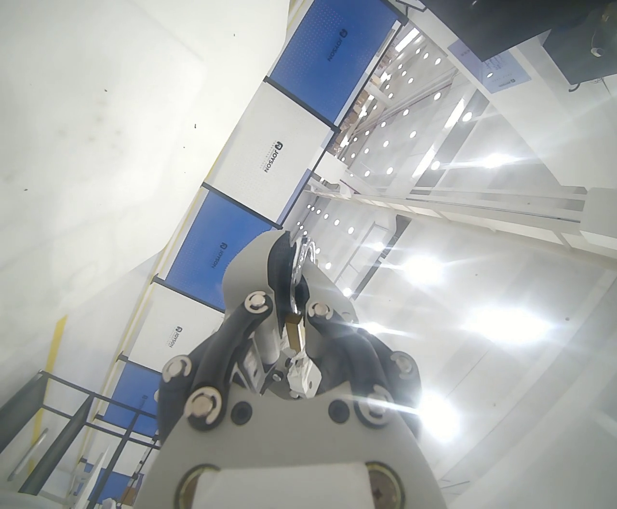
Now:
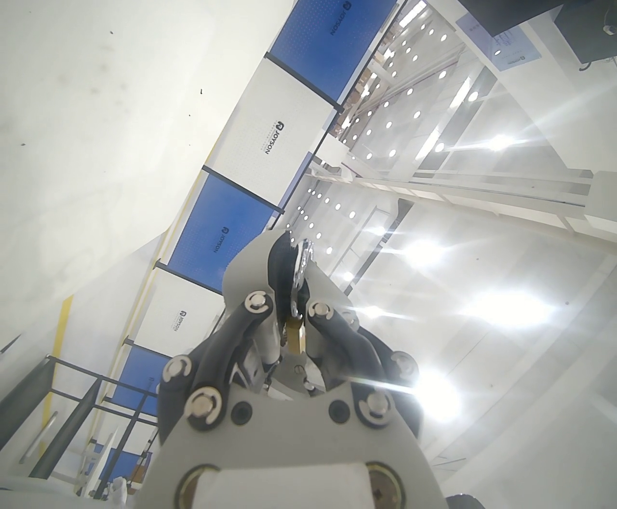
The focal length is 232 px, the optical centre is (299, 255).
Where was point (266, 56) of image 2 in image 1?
[265, 80]
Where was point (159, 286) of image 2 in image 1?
[156, 301]
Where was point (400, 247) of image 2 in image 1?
[398, 262]
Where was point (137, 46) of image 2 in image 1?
[130, 97]
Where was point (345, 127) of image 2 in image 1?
[344, 146]
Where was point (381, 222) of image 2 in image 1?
[379, 238]
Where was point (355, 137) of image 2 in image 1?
[353, 155]
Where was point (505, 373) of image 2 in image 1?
[507, 392]
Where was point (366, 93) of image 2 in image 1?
[364, 114]
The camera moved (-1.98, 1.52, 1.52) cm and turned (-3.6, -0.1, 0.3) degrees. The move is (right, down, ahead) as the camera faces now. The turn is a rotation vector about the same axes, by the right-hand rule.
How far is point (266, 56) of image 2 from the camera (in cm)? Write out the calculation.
In image 1: (265, 80)
Lens distortion: too large to triangulate
Depth ≈ 245.9 cm
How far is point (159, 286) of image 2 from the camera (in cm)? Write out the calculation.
In image 1: (156, 301)
Lens distortion: small
Without the rotation = (156, 301) rotated by (3.6, 0.1, -0.3) degrees = (158, 287)
Disparity in x = 158 - 159 = -1 px, too small to triangulate
Depth ≈ 347.6 cm
